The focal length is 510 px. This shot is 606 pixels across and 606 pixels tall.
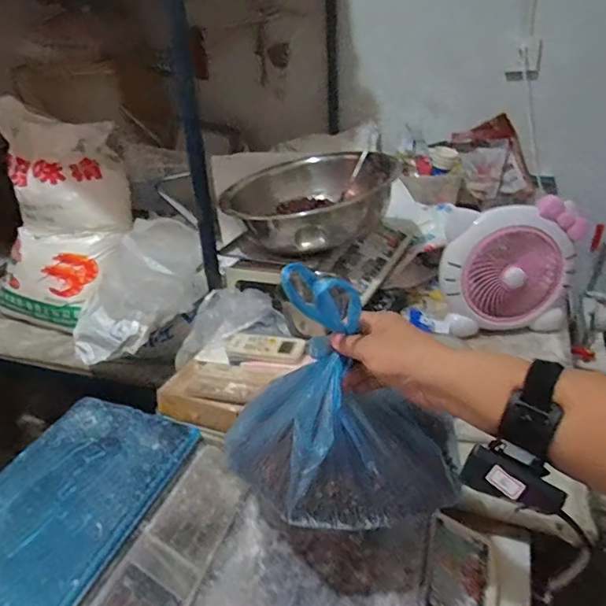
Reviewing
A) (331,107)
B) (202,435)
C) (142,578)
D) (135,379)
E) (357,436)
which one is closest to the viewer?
(357,436)

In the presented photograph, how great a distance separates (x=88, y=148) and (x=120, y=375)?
679 mm

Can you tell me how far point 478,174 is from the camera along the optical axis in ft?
5.375

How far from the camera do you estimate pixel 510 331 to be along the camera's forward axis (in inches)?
39.61

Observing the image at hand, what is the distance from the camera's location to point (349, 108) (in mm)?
1648

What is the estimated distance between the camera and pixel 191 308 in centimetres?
116.0

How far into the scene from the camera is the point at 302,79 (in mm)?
1645

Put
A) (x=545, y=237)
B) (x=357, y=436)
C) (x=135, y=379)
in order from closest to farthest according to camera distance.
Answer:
(x=357, y=436) < (x=545, y=237) < (x=135, y=379)

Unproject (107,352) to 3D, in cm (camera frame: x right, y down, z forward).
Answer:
(-46.7, 11.7, 121.3)

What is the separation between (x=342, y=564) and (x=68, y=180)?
1271 mm

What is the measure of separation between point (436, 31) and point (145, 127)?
968 millimetres

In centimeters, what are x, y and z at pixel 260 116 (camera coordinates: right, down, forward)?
(-14.4, -63.8, 173.3)

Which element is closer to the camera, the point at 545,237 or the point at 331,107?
the point at 545,237

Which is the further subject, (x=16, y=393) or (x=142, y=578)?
(x=16, y=393)

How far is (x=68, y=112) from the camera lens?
187.9cm

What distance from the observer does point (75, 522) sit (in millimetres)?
634

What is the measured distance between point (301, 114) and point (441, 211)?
71.7cm

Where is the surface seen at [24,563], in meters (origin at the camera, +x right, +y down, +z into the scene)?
(-0.323, 0.302, 0.590)

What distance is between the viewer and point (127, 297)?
45.00 inches

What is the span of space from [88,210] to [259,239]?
711 millimetres

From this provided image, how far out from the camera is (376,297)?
3.355ft

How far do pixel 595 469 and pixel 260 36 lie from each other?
5.269ft

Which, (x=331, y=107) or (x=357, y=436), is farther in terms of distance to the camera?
(x=331, y=107)
